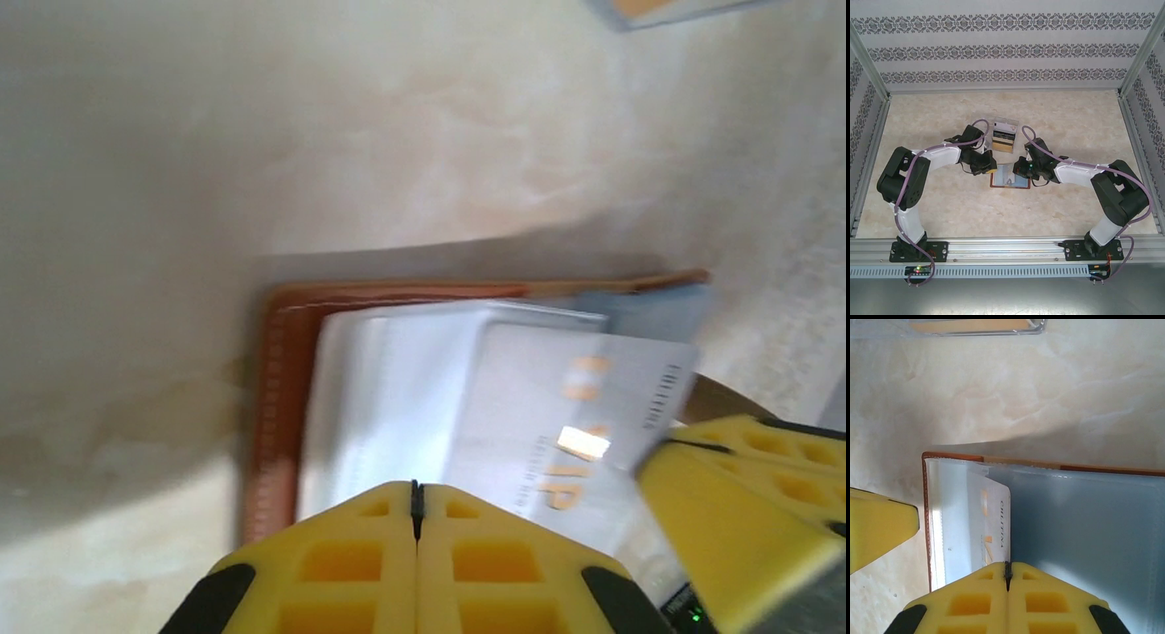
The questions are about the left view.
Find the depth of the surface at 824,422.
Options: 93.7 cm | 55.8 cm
55.8 cm
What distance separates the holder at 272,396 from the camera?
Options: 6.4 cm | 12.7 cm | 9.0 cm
9.0 cm
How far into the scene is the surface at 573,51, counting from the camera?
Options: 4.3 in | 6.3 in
4.3 in
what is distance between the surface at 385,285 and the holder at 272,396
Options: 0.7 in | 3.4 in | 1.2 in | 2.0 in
1.2 in
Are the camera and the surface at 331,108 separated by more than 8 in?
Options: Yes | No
No
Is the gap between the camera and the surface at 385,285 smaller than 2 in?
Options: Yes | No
No
